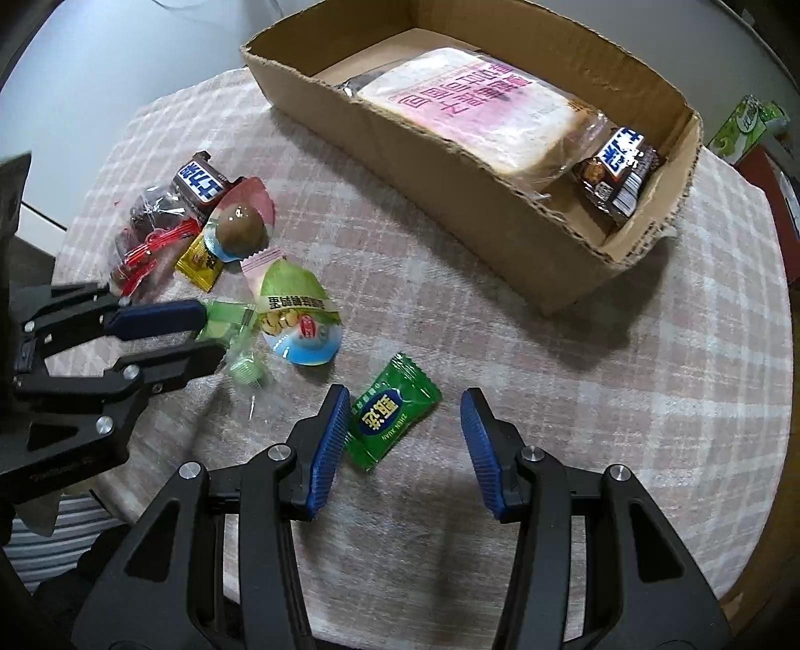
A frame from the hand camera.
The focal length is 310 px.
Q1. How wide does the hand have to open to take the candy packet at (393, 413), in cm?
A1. That'd be about 2.4 centimeters.

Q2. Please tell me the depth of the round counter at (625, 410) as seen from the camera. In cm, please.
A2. Roughly 11.3 centimeters from the viewpoint.

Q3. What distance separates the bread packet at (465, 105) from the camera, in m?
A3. 0.108 meters from the camera.

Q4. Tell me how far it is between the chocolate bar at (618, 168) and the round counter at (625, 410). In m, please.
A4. Somewhere around 0.120 meters.

